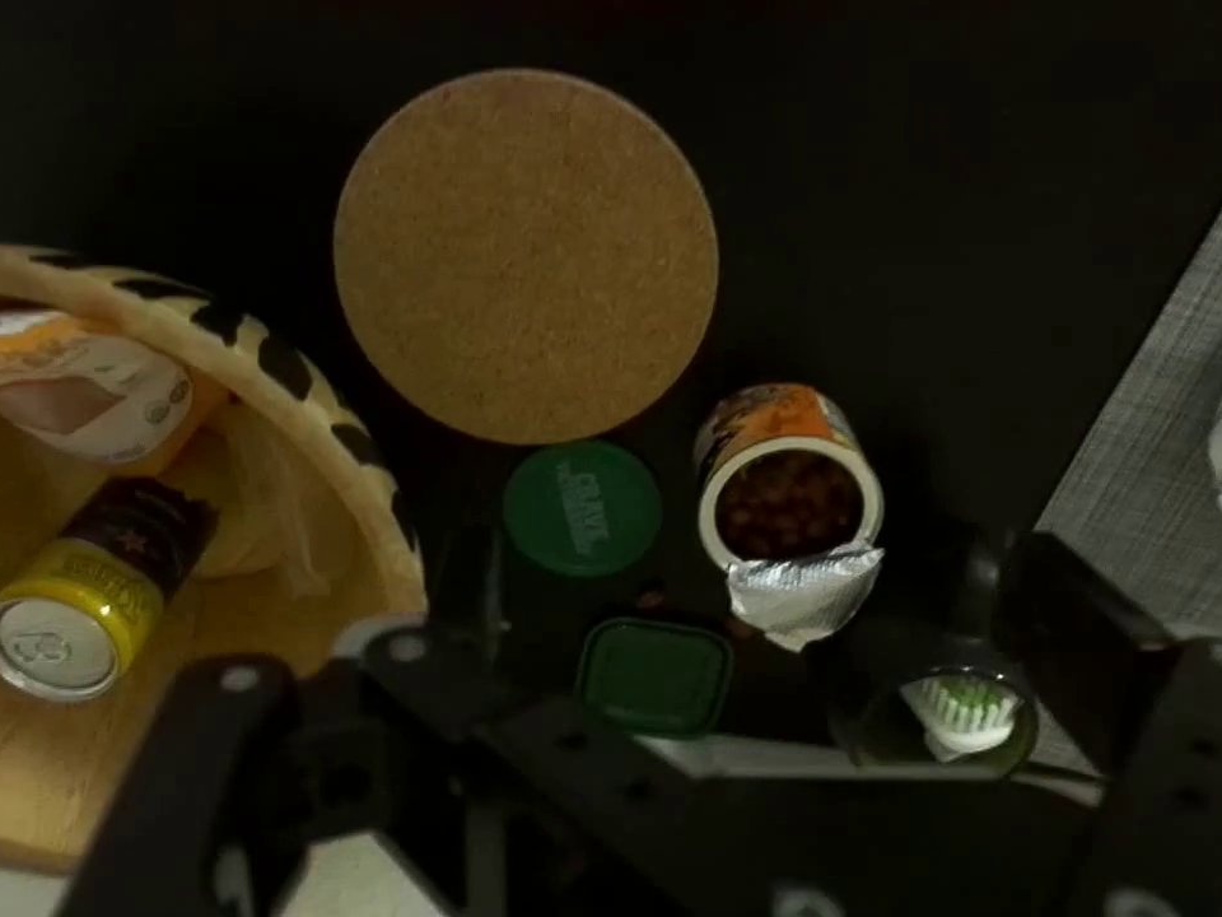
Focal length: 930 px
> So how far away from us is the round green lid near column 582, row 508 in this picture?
512 mm
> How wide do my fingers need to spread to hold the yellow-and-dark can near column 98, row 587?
55 mm
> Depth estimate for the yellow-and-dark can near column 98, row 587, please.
375 mm
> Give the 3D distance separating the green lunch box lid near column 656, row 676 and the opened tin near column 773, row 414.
202 mm
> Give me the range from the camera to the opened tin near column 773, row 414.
443 mm
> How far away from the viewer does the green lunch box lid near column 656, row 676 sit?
567 mm
